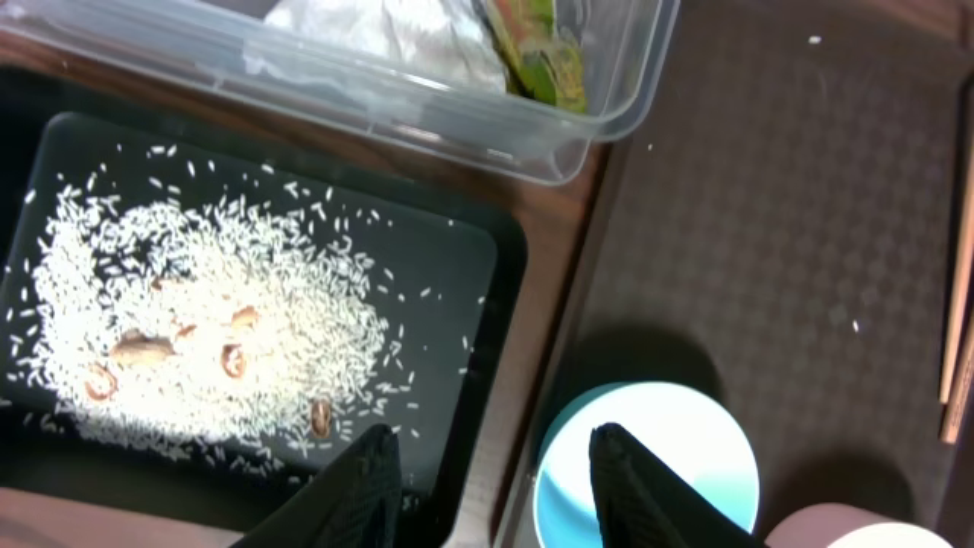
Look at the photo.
### How far ahead of the fingertips, along the approach axis, is the bowl at pixel <674, 419>?
14.9 cm ahead.

### Is the black tray at pixel <451, 250> less than 40 cm away from the gripper tips or not?
Yes

### How far laterally do the gripper fingers have to travel to be aligned with the bowl at pixel <674, 419>?
It's 10.7 cm to the right.

